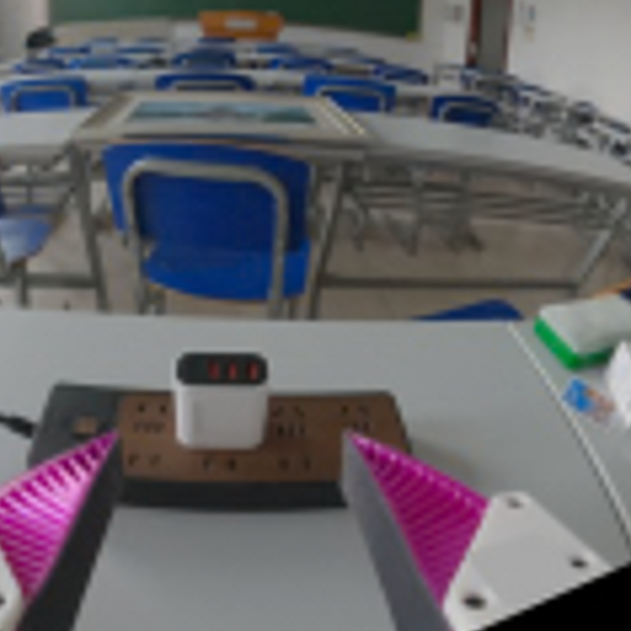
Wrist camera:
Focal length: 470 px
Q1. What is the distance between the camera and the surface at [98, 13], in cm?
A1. 486.1

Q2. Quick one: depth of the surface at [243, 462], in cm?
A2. 25.1

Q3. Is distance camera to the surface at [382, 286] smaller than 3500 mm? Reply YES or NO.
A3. YES

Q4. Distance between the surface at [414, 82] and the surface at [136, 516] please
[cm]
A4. 278.6

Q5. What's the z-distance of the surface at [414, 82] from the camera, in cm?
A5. 249.4

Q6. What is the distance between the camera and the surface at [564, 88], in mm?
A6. 4165

